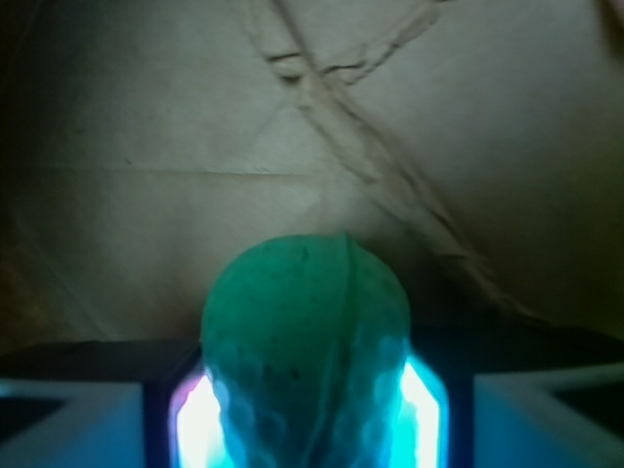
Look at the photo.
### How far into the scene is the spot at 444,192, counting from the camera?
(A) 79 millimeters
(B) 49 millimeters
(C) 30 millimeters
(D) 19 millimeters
A

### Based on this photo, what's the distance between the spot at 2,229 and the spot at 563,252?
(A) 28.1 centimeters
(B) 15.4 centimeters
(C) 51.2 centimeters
B

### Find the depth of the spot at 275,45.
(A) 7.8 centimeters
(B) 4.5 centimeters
A

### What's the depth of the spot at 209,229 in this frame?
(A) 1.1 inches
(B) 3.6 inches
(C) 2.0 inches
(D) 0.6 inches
B

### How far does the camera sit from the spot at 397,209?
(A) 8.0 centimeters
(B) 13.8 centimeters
A

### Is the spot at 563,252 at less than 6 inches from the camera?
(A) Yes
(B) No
A

